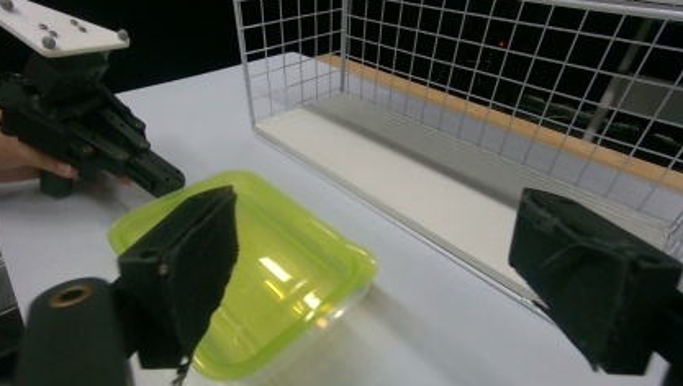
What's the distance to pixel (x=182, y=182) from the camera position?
~27.1 centimetres.

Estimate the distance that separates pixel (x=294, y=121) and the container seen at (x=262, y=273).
~22.3 centimetres.

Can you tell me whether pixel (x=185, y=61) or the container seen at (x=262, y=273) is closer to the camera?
The container seen at (x=262, y=273).

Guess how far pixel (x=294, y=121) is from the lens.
~43.4 centimetres.

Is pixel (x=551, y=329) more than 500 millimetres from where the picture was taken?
No.

